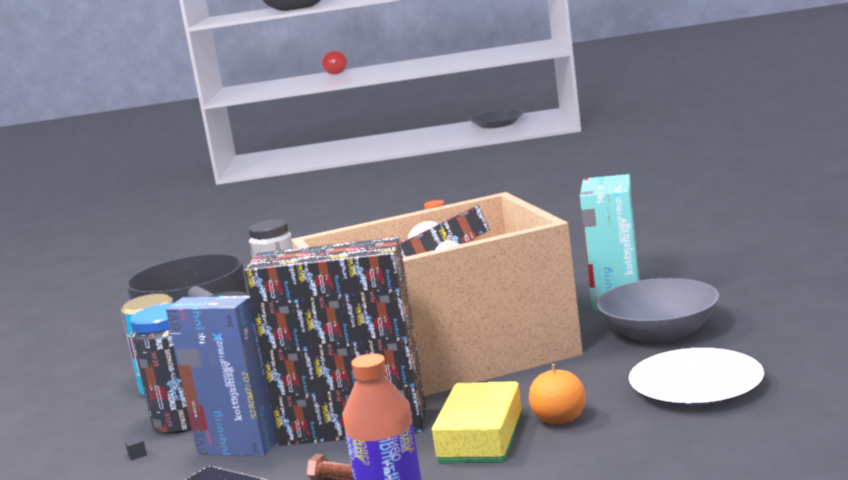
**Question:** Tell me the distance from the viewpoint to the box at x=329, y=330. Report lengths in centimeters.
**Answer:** Around 122 cm

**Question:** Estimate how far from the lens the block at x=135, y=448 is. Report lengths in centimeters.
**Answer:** Around 128 cm

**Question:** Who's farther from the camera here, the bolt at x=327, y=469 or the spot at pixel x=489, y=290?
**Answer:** The spot at pixel x=489, y=290

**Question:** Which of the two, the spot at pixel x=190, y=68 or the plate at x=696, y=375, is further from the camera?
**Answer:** The spot at pixel x=190, y=68

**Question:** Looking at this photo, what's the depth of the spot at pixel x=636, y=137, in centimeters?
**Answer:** Around 254 cm

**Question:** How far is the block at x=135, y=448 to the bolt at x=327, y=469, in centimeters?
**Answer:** Around 26 cm

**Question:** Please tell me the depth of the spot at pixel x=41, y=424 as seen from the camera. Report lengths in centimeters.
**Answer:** Around 142 cm

